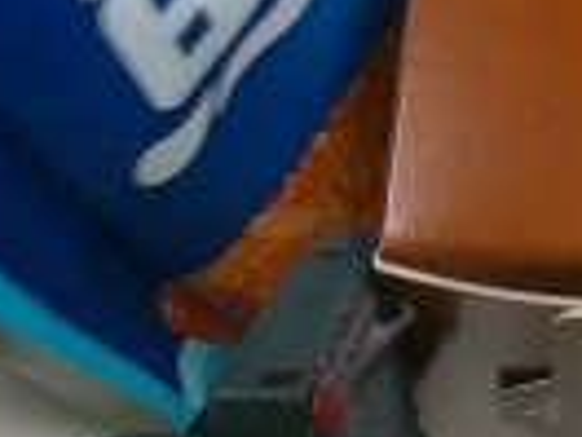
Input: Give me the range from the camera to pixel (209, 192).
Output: 14.3 cm
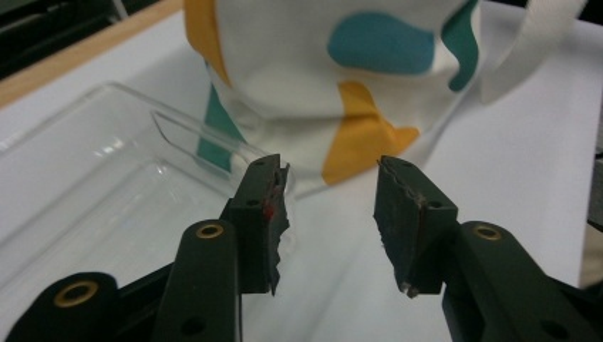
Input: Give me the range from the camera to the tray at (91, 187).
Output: 25.2 cm
